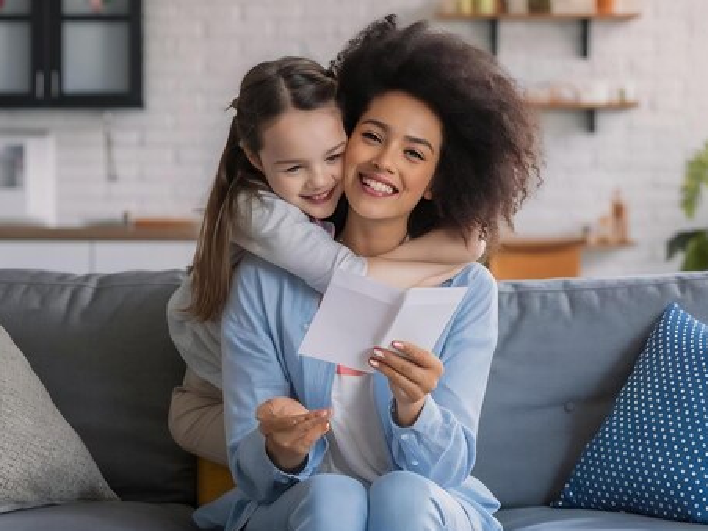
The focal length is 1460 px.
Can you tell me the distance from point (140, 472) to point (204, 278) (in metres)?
0.53

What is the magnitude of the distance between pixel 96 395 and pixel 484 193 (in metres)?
0.90

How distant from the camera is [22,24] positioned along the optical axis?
21.6 feet

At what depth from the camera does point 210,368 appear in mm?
2671

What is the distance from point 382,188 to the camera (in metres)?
2.43

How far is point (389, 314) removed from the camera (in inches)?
84.1

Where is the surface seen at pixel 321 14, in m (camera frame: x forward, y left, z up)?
(6.72, 0.15, 1.15)

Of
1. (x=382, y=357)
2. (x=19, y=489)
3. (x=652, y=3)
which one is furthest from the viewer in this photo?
(x=652, y=3)

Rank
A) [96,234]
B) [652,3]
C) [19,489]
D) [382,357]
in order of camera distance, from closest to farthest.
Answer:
[382,357] < [19,489] < [96,234] < [652,3]

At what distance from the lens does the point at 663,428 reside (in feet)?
8.89

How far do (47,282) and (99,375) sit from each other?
251 mm

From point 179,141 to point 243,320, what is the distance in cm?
442

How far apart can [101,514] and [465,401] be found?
681 mm

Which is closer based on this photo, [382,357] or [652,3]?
[382,357]

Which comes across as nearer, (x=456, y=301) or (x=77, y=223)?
(x=456, y=301)

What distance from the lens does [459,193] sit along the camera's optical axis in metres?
2.50

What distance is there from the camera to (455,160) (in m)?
2.48

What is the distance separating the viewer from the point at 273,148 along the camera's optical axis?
8.16 feet

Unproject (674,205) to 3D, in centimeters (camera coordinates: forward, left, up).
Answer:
(671, -148, 27)

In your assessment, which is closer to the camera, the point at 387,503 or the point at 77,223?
the point at 387,503

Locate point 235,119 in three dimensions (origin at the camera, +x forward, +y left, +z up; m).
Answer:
(2.57, 0.21, 0.26)

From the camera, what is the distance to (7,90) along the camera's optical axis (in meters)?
6.65

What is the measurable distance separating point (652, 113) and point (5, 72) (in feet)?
9.67
